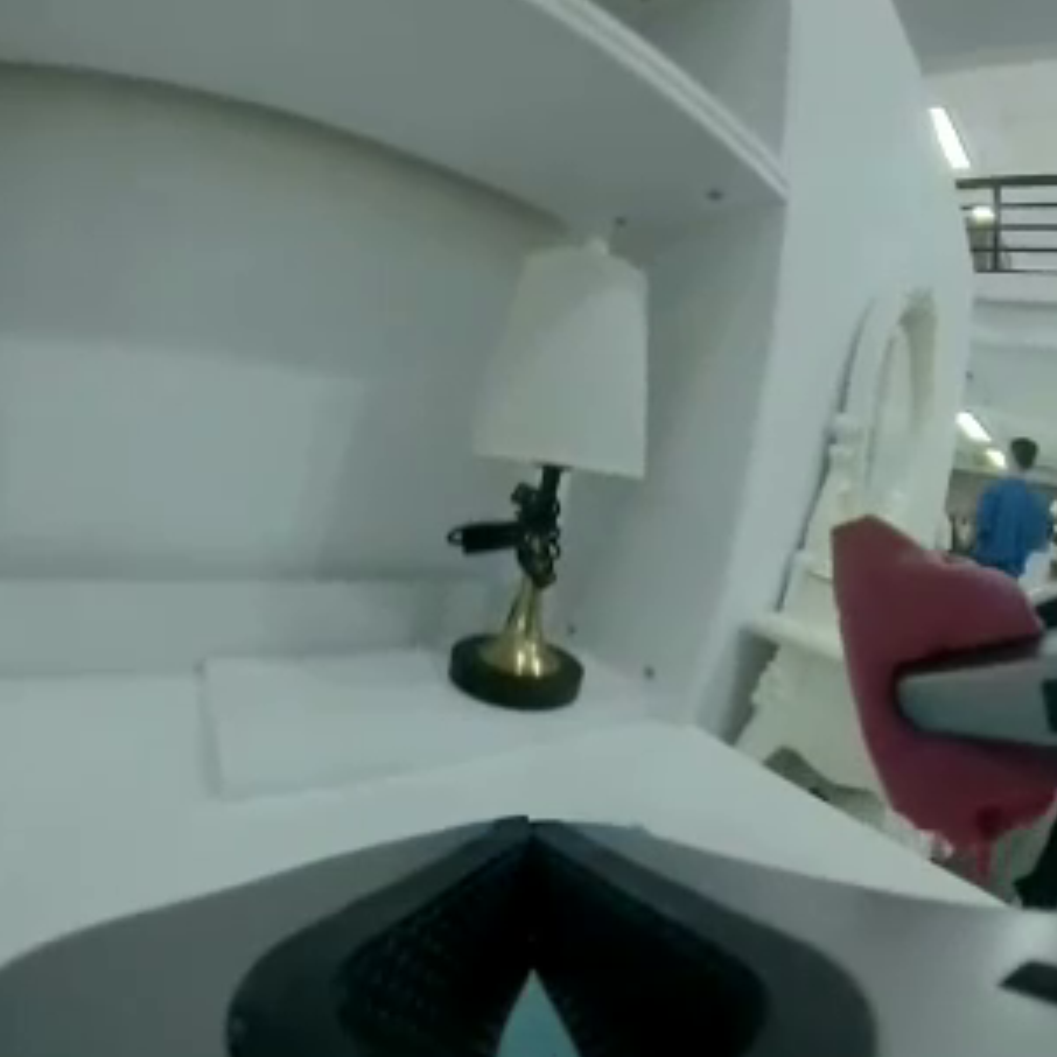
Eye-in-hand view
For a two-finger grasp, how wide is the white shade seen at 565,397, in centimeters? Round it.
12 centimeters.
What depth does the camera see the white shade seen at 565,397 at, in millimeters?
393 millimeters.
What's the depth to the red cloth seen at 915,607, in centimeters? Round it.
16 centimeters.
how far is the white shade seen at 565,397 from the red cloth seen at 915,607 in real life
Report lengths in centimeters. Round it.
29 centimeters.
